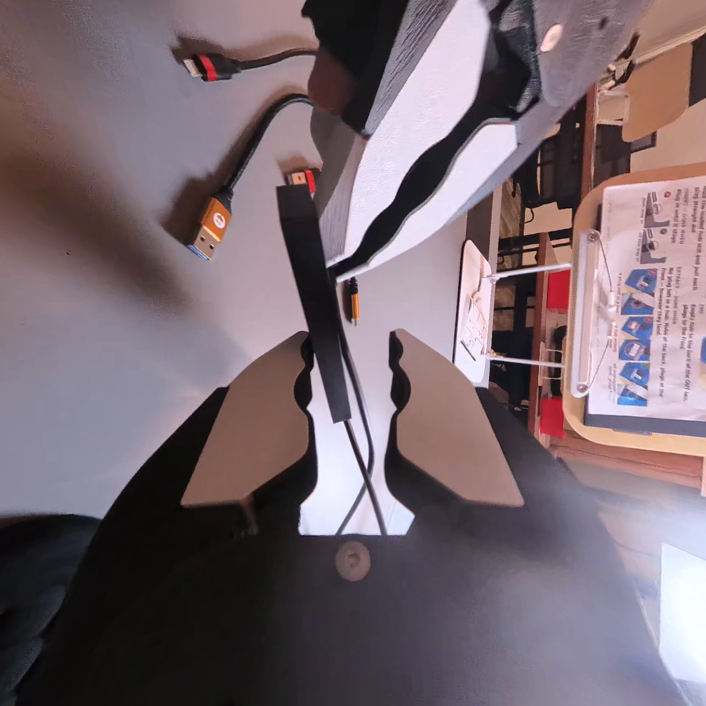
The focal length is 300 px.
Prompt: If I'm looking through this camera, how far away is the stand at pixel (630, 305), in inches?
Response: 14.5in

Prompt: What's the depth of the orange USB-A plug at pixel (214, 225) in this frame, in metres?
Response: 0.153m

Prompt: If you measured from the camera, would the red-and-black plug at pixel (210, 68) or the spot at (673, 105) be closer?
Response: The red-and-black plug at pixel (210, 68)

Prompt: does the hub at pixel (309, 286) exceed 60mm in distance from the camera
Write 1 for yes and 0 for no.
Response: 1

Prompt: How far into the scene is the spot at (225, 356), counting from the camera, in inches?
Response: 6.7in

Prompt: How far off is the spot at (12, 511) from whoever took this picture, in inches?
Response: 4.3in

